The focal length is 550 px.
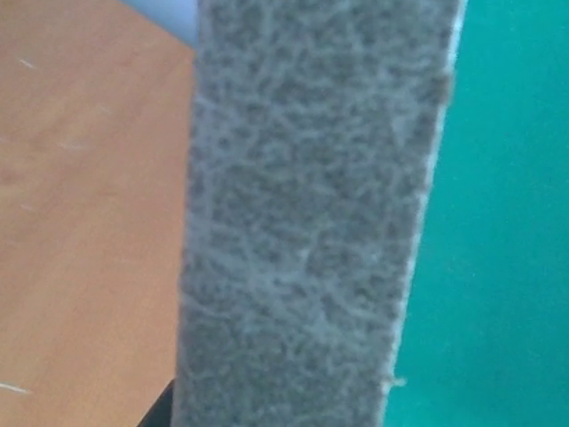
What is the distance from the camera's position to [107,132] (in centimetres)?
49.5

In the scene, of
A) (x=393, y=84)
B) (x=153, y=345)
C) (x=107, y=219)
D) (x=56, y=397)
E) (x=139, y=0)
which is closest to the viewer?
(x=393, y=84)

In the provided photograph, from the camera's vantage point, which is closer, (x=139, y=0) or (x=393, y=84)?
(x=393, y=84)

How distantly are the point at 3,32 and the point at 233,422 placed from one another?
1.826ft

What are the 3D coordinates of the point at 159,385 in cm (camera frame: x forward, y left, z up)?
(36.8, 8.6, -11.9)

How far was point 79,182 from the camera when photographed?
437mm

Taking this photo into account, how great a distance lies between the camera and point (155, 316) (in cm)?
40.1

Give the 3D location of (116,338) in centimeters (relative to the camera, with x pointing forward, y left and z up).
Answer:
(37.0, 11.7, -8.7)

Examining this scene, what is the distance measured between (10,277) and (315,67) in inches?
14.52

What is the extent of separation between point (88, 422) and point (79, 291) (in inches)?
3.65

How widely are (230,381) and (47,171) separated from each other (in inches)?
16.77

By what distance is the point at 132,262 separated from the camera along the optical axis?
1.379ft

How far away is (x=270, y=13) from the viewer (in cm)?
3.7

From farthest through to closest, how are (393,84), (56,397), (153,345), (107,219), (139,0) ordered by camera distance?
1. (139,0)
2. (107,219)
3. (153,345)
4. (56,397)
5. (393,84)

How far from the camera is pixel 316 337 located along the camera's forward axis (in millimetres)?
44

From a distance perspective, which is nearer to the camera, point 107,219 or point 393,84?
point 393,84

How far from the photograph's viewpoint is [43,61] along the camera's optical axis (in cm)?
50.4

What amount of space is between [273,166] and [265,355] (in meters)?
0.02

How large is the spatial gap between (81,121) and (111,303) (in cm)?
18.9

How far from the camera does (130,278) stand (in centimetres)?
40.8

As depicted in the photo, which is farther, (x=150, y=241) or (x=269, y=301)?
(x=150, y=241)

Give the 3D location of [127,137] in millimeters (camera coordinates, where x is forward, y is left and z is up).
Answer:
(508, 150, 73)

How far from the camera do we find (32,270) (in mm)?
364
